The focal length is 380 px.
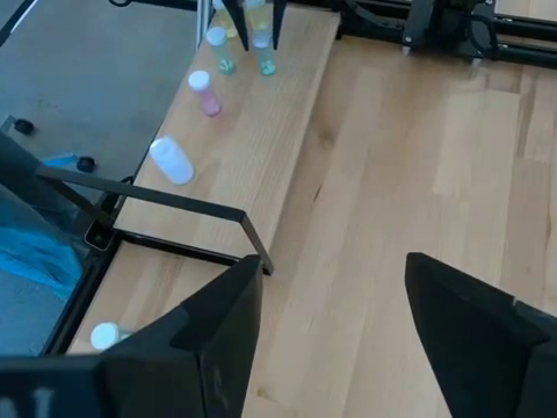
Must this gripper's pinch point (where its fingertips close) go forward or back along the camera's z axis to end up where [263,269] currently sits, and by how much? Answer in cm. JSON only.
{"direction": "forward", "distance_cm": 34.3}

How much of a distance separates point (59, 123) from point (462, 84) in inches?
70.13

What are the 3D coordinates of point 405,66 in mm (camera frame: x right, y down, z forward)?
(199, -222, 567)

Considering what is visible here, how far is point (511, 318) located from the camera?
6.4 centimetres

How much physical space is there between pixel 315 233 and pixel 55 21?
7.513ft

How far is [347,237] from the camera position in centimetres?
47.2

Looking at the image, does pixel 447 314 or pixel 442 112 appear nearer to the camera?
pixel 447 314

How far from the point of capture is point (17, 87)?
189.7 centimetres

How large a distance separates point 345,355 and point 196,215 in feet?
0.784

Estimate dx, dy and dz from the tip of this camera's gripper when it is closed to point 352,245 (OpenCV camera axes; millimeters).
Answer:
(76, 28, 359)

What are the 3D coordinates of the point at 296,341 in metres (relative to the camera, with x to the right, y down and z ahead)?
(0.021, 0.153, 0.431)

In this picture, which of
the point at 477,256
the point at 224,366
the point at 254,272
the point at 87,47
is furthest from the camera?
the point at 87,47

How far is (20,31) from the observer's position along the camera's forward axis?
2079mm

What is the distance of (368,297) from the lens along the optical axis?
17.25 inches

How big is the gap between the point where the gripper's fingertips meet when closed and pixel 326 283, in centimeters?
35.4

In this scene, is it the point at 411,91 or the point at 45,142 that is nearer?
the point at 411,91

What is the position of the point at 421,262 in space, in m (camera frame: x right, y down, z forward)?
(0.038, 0.014, 0.095)

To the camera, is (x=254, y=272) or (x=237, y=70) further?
(x=237, y=70)

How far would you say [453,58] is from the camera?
56.1 cm

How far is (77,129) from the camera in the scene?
1736 millimetres

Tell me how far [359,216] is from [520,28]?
0.406 m

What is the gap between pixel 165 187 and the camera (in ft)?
1.585

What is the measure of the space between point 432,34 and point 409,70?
0.063m

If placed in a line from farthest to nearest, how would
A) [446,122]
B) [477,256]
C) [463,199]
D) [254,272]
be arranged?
[446,122], [463,199], [477,256], [254,272]

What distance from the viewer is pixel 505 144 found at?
491 mm

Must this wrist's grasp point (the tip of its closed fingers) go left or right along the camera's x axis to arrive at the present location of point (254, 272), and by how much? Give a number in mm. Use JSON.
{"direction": "left", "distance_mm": 23}

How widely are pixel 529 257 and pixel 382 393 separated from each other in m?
0.239
